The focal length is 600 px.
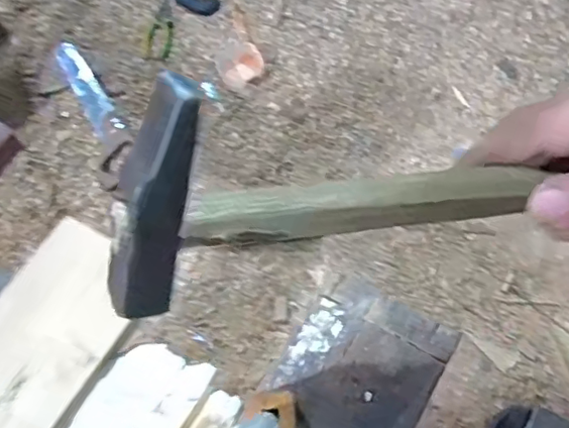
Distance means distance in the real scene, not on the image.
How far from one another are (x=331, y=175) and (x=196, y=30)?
0.470 metres

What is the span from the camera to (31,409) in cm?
54.1

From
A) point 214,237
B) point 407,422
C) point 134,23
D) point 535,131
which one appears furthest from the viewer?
point 134,23

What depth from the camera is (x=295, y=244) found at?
117.8 cm

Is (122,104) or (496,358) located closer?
(496,358)

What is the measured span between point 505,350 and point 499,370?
40 millimetres

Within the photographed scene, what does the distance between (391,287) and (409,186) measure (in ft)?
3.096

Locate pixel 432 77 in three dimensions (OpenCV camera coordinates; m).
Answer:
(0.322, -0.298, 1.297)

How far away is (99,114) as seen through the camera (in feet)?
4.122

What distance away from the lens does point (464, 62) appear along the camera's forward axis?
51.30 inches

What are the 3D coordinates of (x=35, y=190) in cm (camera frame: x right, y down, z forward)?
(-50.9, -4.9, 121.9)

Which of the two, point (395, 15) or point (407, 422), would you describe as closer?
point (407, 422)

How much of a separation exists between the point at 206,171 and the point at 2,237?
1.389 feet

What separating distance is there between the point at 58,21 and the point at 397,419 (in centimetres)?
122.1

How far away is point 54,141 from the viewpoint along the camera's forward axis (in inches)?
49.11

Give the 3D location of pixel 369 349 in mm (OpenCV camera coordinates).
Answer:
(77, 123, 538)

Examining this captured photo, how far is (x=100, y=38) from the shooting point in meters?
1.338

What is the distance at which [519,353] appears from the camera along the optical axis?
1.073 metres

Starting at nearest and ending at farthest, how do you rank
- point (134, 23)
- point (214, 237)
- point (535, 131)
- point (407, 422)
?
point (535, 131), point (407, 422), point (214, 237), point (134, 23)

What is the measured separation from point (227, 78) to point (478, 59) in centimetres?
55.2

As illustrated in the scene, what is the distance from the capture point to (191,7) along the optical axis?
138.2 centimetres

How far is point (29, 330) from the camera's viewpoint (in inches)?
22.04

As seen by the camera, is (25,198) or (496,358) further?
(25,198)
